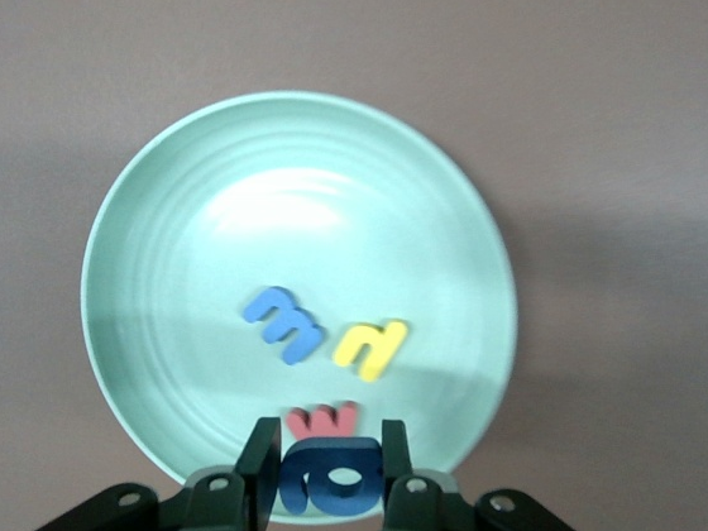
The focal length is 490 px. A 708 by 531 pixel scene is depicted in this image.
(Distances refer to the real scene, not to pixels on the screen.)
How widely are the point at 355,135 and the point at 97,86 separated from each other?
5.31 inches

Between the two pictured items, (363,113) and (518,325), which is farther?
(518,325)

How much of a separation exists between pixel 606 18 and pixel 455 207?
10.6 cm

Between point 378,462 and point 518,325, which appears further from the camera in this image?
point 518,325

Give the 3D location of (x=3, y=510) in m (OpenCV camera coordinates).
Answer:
(-0.206, 0.144, 0.286)

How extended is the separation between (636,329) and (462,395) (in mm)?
88

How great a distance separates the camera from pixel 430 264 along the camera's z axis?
0.228 metres

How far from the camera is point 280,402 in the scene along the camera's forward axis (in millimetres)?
249

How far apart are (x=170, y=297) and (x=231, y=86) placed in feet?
0.354

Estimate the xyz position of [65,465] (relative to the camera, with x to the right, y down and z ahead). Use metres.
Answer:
(-0.165, 0.114, 0.277)

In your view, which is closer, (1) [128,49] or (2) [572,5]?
(2) [572,5]

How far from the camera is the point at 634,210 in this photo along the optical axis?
0.221 metres

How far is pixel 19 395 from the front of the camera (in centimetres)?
27.4

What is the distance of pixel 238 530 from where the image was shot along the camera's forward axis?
0.093m

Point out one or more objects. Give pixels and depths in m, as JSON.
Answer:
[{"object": "light-blue letter", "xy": [283, 323], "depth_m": 0.237}, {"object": "yellow letter", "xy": [373, 344], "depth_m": 0.235}, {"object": "green plate", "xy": [180, 220], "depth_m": 0.240}]

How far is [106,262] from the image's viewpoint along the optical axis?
9.18 inches

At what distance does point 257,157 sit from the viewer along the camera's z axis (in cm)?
23.0

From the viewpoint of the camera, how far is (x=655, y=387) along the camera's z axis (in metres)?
0.229
